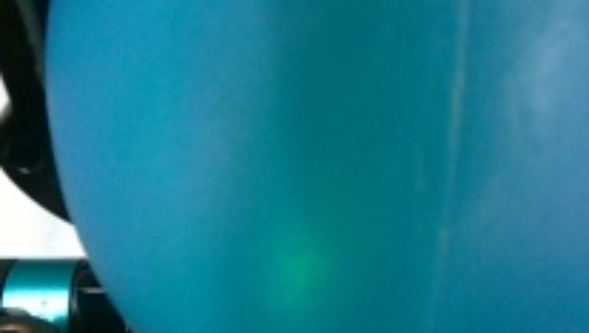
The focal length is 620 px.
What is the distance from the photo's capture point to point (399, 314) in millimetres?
45

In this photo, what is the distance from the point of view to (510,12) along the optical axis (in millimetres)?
42

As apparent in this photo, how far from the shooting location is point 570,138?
0.155ft

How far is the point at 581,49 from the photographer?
4.7 cm

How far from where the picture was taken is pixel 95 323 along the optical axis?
83 mm

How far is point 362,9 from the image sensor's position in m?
0.041
